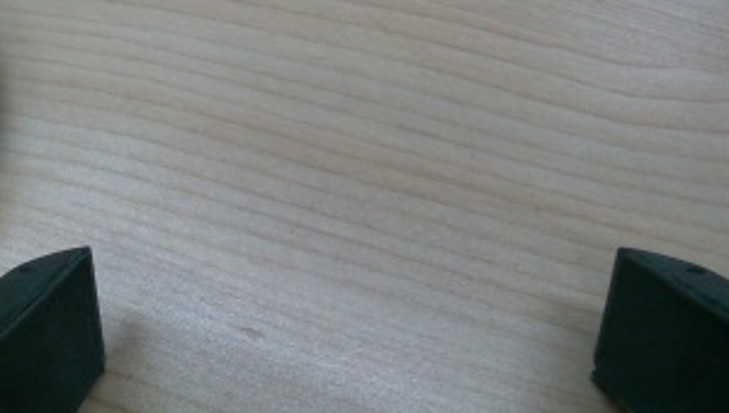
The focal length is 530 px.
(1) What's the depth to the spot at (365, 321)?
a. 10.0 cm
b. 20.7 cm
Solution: a. 10.0 cm
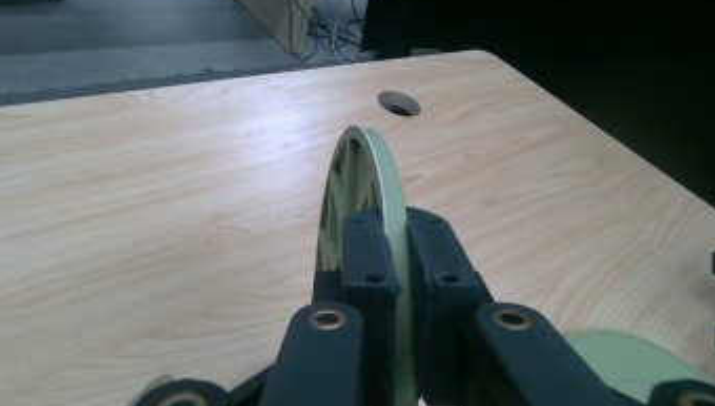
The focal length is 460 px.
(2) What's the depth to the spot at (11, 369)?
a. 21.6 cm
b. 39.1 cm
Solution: a. 21.6 cm
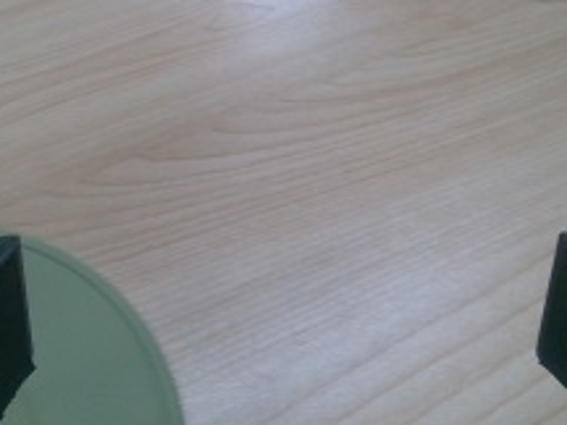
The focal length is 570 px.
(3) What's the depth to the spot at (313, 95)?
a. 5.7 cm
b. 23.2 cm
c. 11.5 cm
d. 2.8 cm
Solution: b. 23.2 cm
